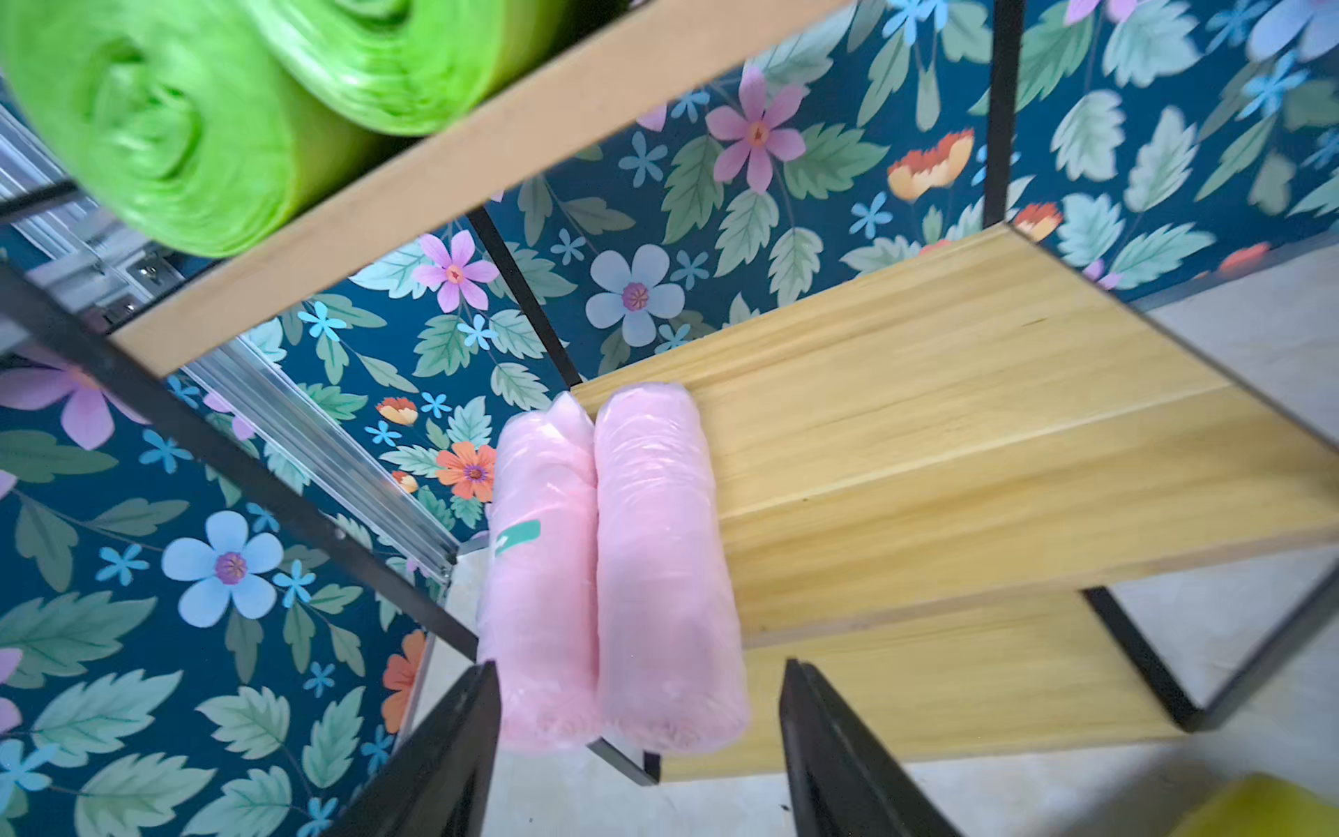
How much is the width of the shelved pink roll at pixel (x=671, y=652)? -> approx. 4.4 centimetres
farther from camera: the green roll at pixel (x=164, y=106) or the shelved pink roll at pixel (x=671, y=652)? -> the shelved pink roll
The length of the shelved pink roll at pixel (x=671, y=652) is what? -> approx. 13.7 centimetres
